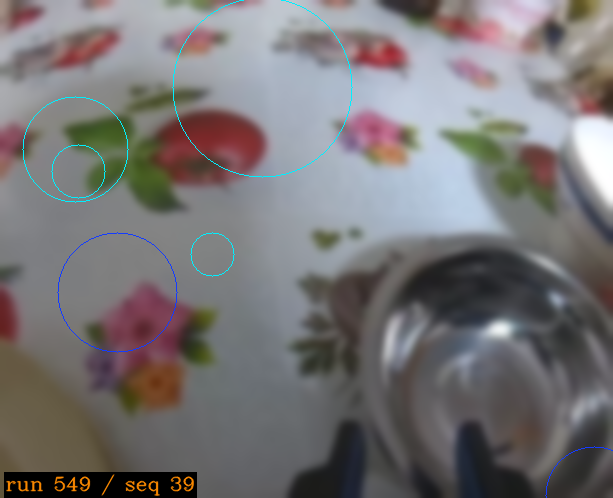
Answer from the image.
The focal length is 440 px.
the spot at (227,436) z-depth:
6 in.
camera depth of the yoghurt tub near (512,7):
15 in.
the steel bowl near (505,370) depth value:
6 in.
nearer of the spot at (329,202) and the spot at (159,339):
The spot at (159,339).
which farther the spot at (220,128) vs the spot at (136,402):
The spot at (220,128).
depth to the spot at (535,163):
11 in.
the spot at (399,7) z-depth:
16 in.
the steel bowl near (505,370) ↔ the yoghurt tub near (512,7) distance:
16 in.
